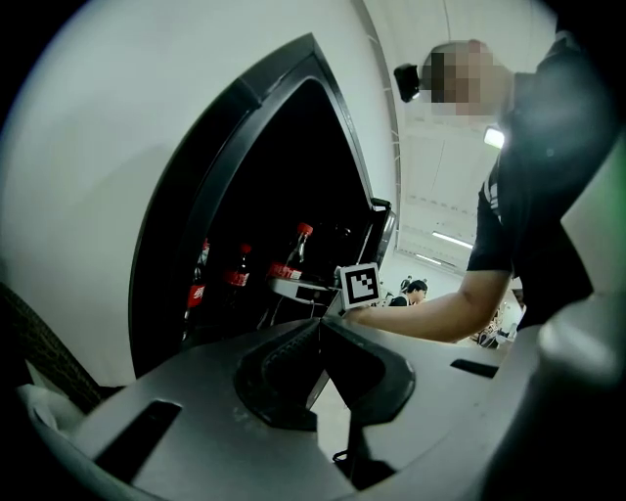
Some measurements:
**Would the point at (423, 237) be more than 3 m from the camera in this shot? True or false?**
True.

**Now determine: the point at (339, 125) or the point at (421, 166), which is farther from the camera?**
The point at (421, 166).

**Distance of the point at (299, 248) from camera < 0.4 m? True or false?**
True.

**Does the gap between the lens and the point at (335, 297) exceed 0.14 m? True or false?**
True.

